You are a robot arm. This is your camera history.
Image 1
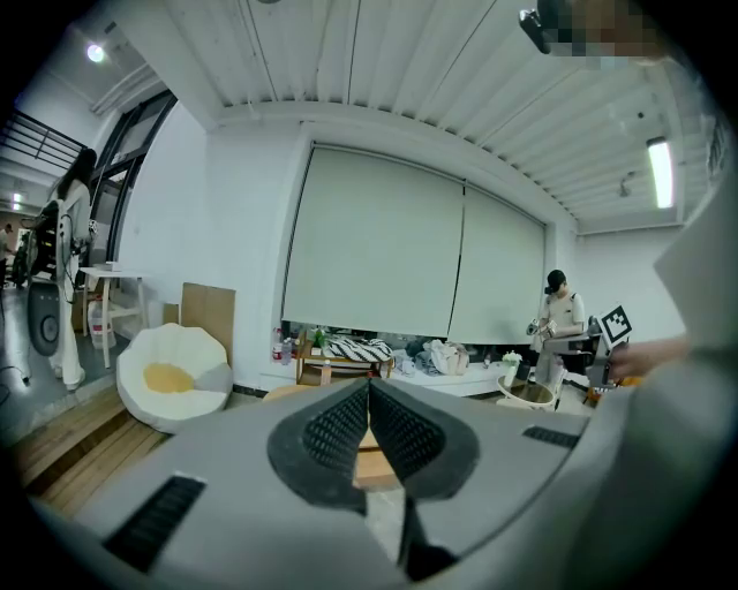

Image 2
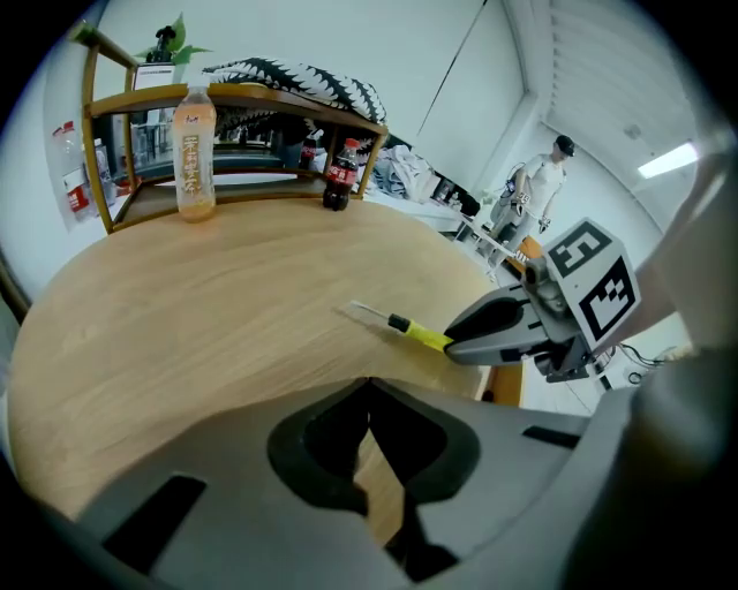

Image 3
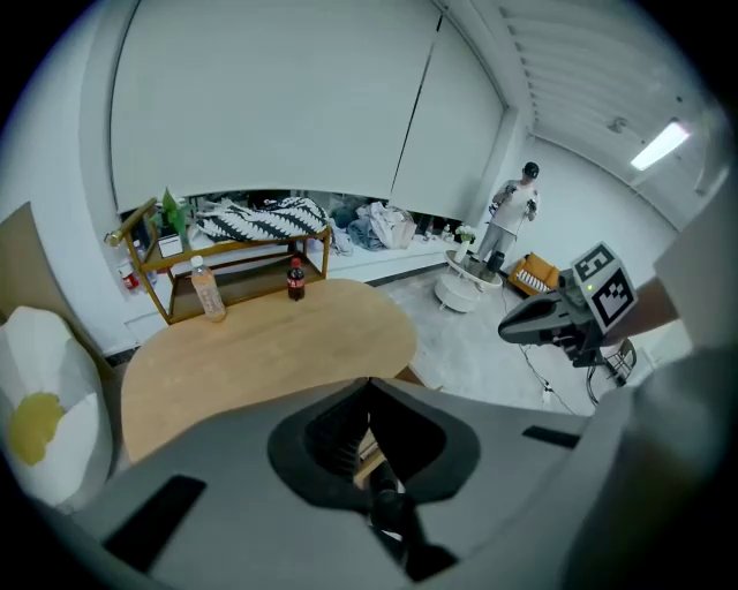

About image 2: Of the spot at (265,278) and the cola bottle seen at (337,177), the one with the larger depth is the cola bottle seen at (337,177).
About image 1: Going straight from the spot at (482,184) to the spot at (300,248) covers 7.3 feet.
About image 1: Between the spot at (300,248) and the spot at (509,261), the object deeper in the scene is the spot at (509,261).
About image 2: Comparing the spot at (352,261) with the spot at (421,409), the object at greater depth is the spot at (352,261).
